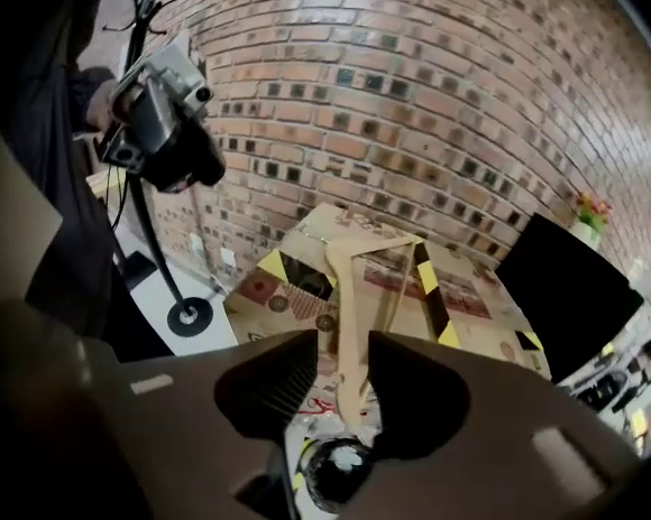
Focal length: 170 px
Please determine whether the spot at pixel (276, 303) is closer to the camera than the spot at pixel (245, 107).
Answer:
yes
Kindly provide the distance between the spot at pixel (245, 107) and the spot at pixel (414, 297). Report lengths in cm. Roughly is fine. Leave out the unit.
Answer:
68
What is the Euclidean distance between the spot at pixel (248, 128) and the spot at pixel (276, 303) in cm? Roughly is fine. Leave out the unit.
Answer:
55
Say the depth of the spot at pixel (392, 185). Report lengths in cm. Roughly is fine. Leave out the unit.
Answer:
41
